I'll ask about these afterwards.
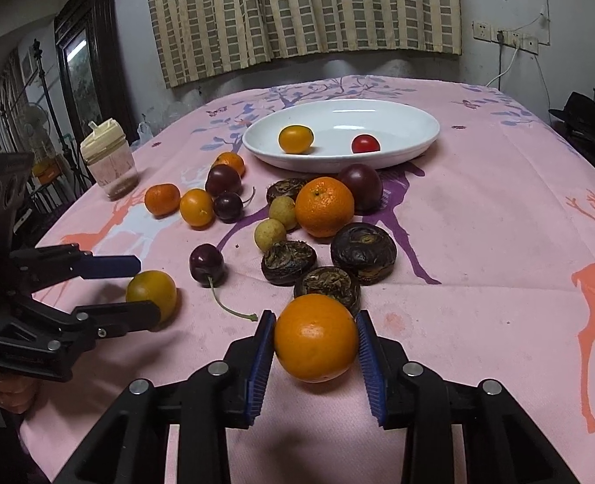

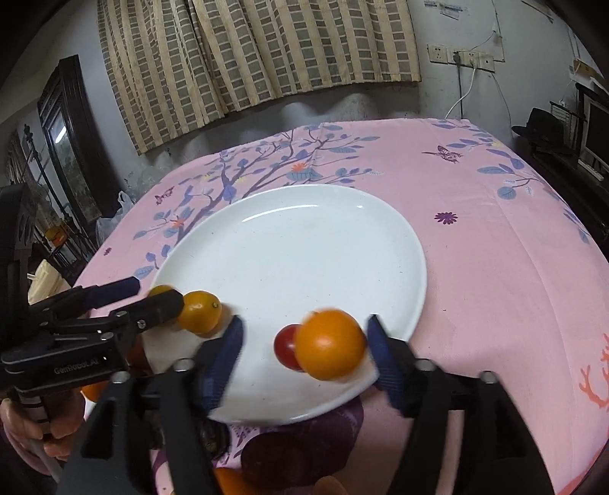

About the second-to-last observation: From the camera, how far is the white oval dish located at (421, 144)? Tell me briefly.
About 23.7 cm.
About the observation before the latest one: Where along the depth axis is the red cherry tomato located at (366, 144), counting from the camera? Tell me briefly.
Close to 26.4 cm.
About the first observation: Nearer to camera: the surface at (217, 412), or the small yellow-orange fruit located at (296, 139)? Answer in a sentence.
It's the surface at (217, 412).
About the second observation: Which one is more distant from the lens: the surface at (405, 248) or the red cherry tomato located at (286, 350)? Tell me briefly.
Looks like the surface at (405, 248).
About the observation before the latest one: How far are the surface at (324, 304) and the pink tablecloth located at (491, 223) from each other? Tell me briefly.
Around 17.0 cm.
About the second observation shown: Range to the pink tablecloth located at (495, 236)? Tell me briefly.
About 17.9 cm from the camera.
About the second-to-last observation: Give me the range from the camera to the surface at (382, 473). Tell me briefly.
Around 8.0 cm.
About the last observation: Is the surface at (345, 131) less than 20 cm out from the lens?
No
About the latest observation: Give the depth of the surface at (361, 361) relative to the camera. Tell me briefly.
About 10.7 cm from the camera.
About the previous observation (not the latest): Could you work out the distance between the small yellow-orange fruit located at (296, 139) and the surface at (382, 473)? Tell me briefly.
Close to 31.1 cm.
